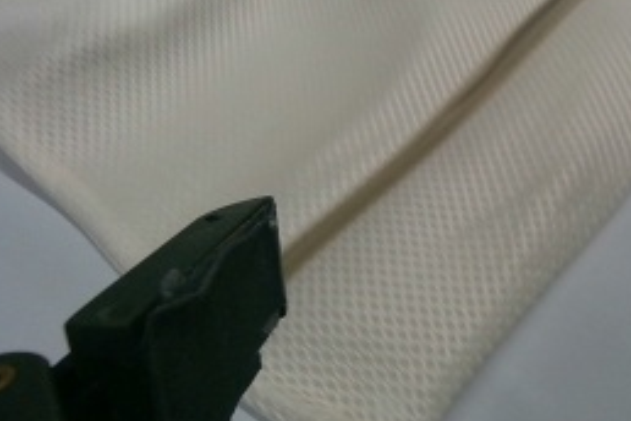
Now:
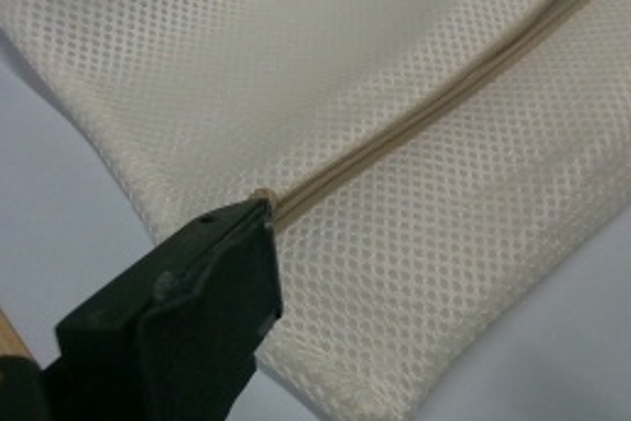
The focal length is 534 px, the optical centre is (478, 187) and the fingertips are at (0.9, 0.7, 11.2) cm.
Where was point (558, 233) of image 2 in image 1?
[539, 263]
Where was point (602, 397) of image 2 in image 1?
[599, 415]
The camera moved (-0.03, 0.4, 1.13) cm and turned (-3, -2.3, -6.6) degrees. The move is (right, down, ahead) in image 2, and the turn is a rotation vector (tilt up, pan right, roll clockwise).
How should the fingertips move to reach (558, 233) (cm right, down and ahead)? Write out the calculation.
In image 1: (539, 263)
Lens distortion: small, but there's too little parallax to triangulate reliably
Depth ≈ 16.7 cm
Right of the camera = (x - centre x) * depth / focal length = (558 - 478) * 16.7 / 534 = 2.5 cm
Down from the camera = (y - centre y) * depth / focal length = (233 - 187) * 16.7 / 534 = 1.4 cm
Offset = (right, down, depth) - fingertips = (2.5, 1.4, 16.7) - (0.9, 0.7, 11.2) = (1.6, 0.7, 5.5) cm
Between the fingers? no
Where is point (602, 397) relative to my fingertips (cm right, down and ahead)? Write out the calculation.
In image 1: (599, 415)
Lens distortion: small
Without the rotation = (599, 415) rotated by (3, 2.3, 6.6) degrees = (594, 398)
Shift in x = 594 - 602 = -8 px, too small to triangulate
Depth ≈ 14.4 cm
Right of the camera = (x - centre x) * depth / focal length = (602 - 478) * 14.4 / 534 = 3.3 cm
Down from the camera = (y - centre y) * depth / focal length = (397 - 187) * 14.4 / 534 = 5.7 cm
Offset = (right, down, depth) - fingertips = (3.3, 5.7, 14.4) - (0.9, 0.7, 11.2) = (2.4, 5.0, 3.2) cm
Between the fingers? no
